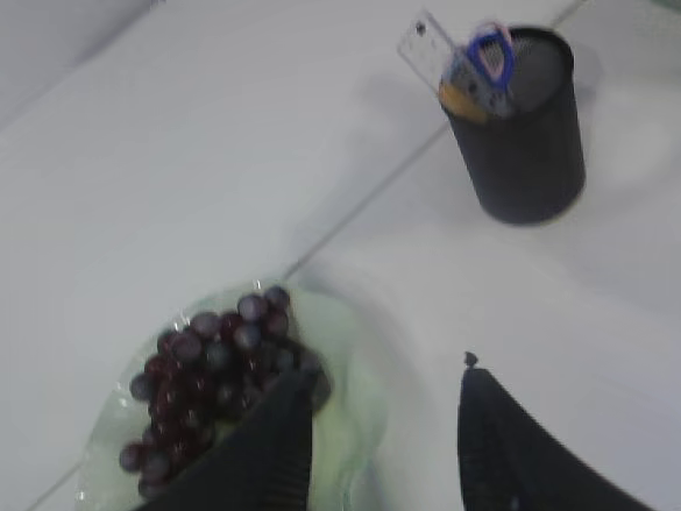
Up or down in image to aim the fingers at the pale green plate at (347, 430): Down
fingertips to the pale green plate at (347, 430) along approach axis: 22 centimeters
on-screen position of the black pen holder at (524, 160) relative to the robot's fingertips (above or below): Above
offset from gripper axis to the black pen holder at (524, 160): 9 centimeters to the right, 0 centimeters up
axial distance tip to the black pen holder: 26 centimeters
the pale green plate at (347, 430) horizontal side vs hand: Left
